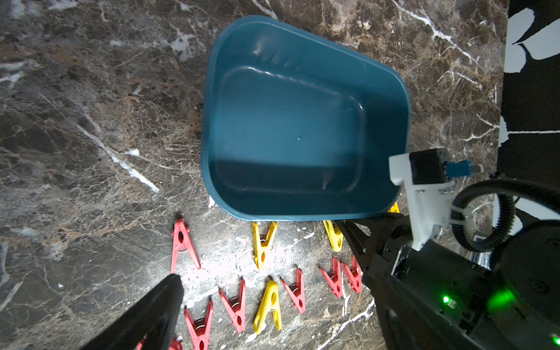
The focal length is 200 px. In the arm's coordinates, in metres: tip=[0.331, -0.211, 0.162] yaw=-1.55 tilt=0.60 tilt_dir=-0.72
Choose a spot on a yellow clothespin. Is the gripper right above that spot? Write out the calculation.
Yellow clothespin: at (333, 239)
Going straight down, the gripper lands at: (222, 211)
Offset right in the image: about 0.153 m
Offset up in the image: about -0.051 m
Image right, in the arm's axes = (cos(yaw), sin(yaw)) = (cos(-1.55), sin(-1.55)) = (0.021, -1.000)
Image up, in the arm's axes = (-sin(yaw), cos(yaw)) = (1.000, 0.021)
Move = offset right * image right + offset up * image up = 0.153 * (0.021, -1.000) + (-0.051) * (1.000, 0.021) = (-0.048, -0.154) m
New position = tip + move = (0.331, -0.211) + (-0.048, -0.154) = (0.283, -0.365) m
Length of the move = sqrt((-0.048)^2 + (-0.154)^2) = 0.161 m
Lined up (within 0.02 m)? 0.161 >= 0.02, so no
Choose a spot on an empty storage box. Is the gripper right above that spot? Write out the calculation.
Empty storage box: at (288, 121)
Going straight down, the gripper lands at: (222, 211)
Offset right in the image: about 0.081 m
Offset up in the image: about 0.101 m
Image right, in the arm's axes = (cos(yaw), sin(yaw)) = (cos(-1.55), sin(-1.55)) = (0.021, -1.000)
Image up, in the arm's axes = (-sin(yaw), cos(yaw)) = (1.000, 0.021)
Move = offset right * image right + offset up * image up = 0.081 * (0.021, -1.000) + 0.101 * (1.000, 0.021) = (0.103, -0.079) m
New position = tip + move = (0.331, -0.211) + (0.103, -0.079) = (0.434, -0.290) m
Length of the move = sqrt(0.103^2 + (-0.079)^2) = 0.130 m
Lined up (within 0.02 m)? 0.130 >= 0.02, so no
